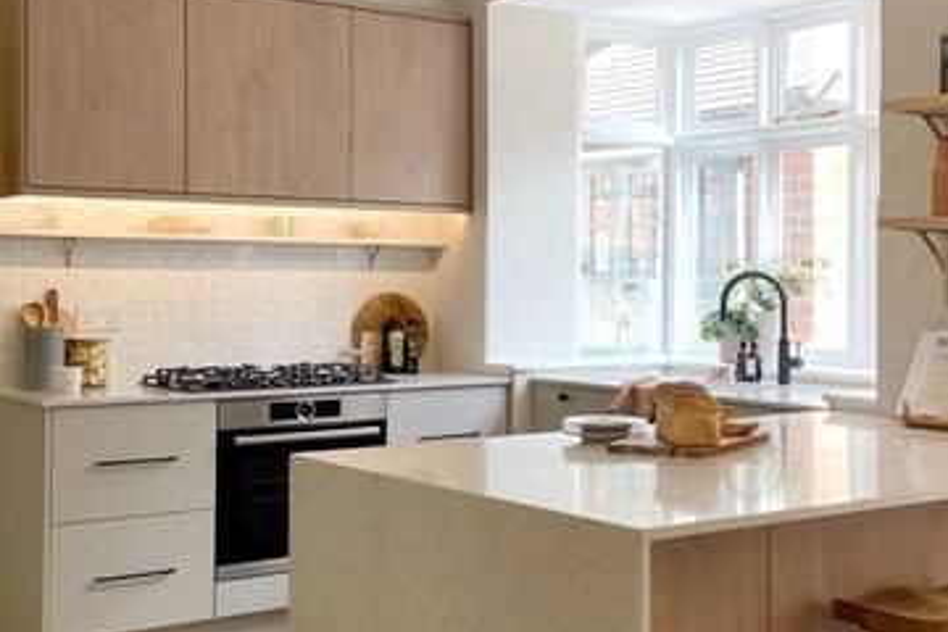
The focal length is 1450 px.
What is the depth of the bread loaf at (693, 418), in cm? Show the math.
Edges: (654, 418), (723, 418)
Physical size ≈ 14.3 cm
Apparent size = 723 - 654 = 69 px
Distance = focal length × physical size / apparent size = 1450 × 14.3 / 69 = 300.5 cm
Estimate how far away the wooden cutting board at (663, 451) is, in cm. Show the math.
Edges: (608, 454), (769, 436)
Physical size ≈ 33.3 cm
Apparent size = √((769 - 608)² + (454 - 436)²) = 162 px
Distance = focal length × physical size / apparent size = 1450 × 33.3 / 162 = 298.1 cm
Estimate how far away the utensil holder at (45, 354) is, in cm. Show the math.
Edges: (43, 324), (41, 392)
Physical size ≈ 22.5 cm
Apparent size = √((43 - 41)² + (392 - 324)²) = 68 px
Distance = focal length × physical size / apparent size = 1450 × 22.5 / 68 = 479.8 cm
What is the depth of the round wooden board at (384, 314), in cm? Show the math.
Edges: (350, 326), (429, 326)
Physical size ≈ 32.1 cm
Apparent size = 429 - 350 = 79 px
Distance = focal length × physical size / apparent size = 1450 × 32.1 / 79 = 589.2 cm
